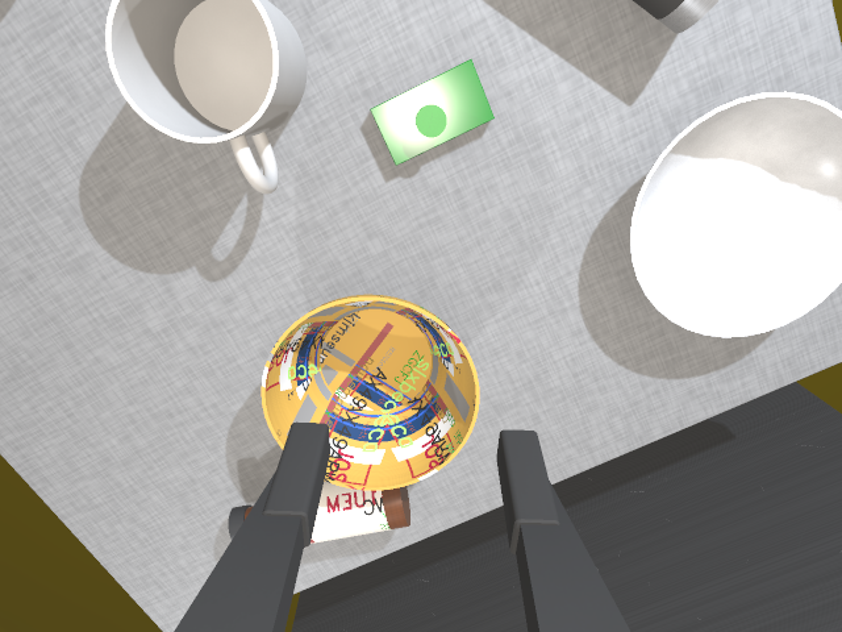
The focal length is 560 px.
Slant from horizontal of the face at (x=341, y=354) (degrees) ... 0
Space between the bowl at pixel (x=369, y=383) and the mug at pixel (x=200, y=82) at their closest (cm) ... 7.8
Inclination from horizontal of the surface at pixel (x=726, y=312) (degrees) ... 53
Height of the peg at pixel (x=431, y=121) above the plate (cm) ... 1.5
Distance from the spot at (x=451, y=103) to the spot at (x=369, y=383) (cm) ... 22.2
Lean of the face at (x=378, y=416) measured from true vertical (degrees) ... 36
